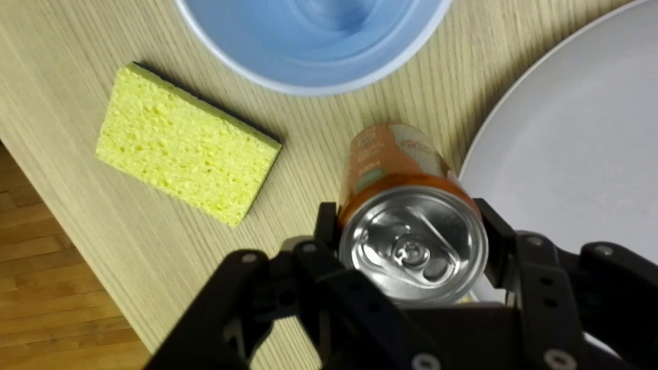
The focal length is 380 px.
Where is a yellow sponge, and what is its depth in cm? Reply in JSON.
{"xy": [190, 144], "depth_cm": 24.7}
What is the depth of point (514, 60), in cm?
22.8
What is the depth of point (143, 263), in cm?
31.5
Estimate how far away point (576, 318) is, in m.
0.085
